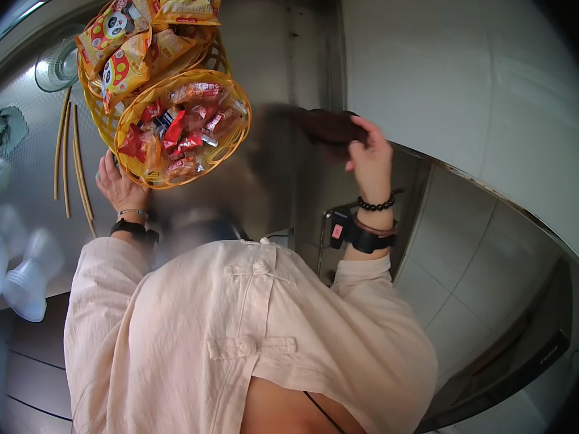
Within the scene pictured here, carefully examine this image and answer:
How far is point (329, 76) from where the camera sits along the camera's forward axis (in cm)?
43.0

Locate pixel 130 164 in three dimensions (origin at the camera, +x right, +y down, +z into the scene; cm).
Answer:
(-21.4, -7.5, 24.0)

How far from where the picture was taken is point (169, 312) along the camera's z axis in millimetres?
161

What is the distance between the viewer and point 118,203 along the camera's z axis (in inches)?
12.66

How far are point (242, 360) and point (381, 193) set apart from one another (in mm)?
265

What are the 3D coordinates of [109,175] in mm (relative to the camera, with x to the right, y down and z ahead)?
(-309, -77, 286)

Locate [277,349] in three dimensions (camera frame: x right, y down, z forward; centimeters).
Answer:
(-0.9, 11.0, 16.0)

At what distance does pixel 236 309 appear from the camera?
0.184m

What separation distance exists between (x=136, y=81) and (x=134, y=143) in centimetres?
8.4

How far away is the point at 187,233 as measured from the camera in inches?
21.19

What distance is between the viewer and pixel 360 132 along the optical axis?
0.304 metres

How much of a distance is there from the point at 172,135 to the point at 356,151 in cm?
24.9

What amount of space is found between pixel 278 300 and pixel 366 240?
19.0 cm

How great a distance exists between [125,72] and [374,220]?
38.3 cm

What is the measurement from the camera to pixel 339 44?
1.179ft

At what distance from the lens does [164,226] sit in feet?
1.667

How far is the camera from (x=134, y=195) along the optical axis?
32.7cm

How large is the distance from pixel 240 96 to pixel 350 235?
0.878 ft
